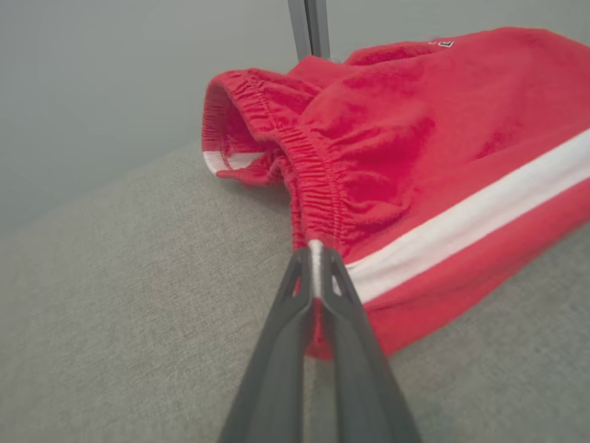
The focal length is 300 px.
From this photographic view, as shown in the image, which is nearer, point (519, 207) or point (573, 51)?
point (519, 207)

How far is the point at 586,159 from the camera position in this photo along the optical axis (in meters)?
0.123

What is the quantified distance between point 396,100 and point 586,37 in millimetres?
271

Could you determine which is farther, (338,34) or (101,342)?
(338,34)

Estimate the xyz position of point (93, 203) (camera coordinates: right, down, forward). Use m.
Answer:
(-0.157, -0.014, 0.252)

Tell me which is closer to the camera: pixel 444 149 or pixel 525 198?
pixel 525 198

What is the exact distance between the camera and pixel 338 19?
47.3cm

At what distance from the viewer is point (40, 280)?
0.208 m

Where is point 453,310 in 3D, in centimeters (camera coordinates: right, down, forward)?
(6.9, 3.9, 12.9)

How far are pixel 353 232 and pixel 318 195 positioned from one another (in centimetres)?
2.1

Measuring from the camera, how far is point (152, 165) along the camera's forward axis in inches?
10.57

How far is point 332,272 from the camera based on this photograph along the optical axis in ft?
0.293

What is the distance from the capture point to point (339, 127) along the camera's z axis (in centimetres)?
15.1

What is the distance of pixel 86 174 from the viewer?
466 mm

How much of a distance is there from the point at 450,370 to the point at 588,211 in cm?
9.6

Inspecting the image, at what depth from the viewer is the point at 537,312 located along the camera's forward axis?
0.124 meters

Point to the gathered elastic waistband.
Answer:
[304, 178]

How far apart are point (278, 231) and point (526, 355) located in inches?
5.23
